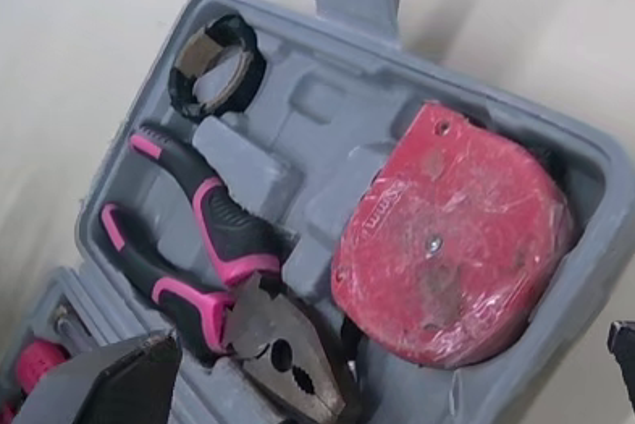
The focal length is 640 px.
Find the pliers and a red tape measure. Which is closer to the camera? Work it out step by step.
Pliers: at (233, 285), depth ≈ 20.0 cm
Red tape measure: at (451, 237), depth ≈ 14.9 cm
Comparison: 14.9 < 20.0
Closer: red tape measure
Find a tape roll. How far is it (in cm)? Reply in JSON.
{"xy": [217, 57], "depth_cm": 24.8}
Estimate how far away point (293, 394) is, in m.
0.177
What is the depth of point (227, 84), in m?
0.226
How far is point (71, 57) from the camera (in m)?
0.372
